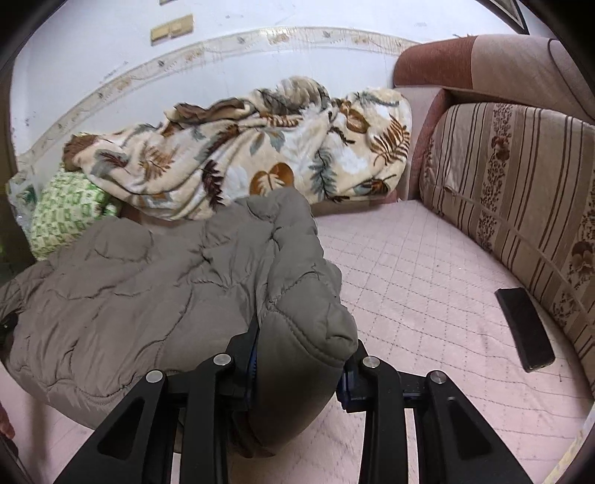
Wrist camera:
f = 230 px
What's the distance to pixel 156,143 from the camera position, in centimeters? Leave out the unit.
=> 48.8
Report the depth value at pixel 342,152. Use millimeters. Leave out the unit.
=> 507
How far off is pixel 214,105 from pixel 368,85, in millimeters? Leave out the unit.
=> 555
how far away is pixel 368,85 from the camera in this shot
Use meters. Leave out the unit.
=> 0.642
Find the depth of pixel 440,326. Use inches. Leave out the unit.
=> 10.0
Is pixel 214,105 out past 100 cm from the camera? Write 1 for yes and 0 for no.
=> 0
